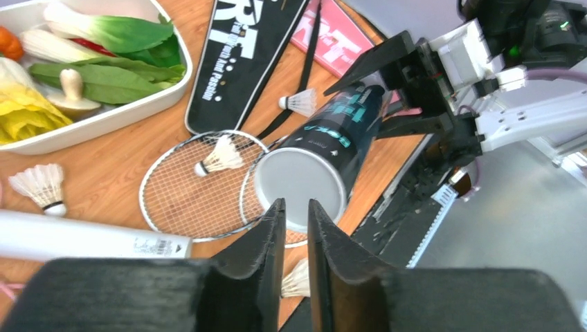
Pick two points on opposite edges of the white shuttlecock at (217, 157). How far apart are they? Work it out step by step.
Actual size ≈ 8.1 cm
Edge pixels: (195, 170), (236, 148)
Apparent size = √((236 − 195)² + (170 − 148)²) = 47 px
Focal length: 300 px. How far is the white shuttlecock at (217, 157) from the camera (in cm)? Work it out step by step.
Depth = focal length × actual size / apparent size = 300 × 8.1 / 47 = 51.7 cm
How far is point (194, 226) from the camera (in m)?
0.52
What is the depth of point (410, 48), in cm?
29.7
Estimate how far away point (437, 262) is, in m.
0.59
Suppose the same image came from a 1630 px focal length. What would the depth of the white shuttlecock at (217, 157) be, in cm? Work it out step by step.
Depth = focal length × actual size / apparent size = 1630 × 8.1 / 47 = 280.9 cm
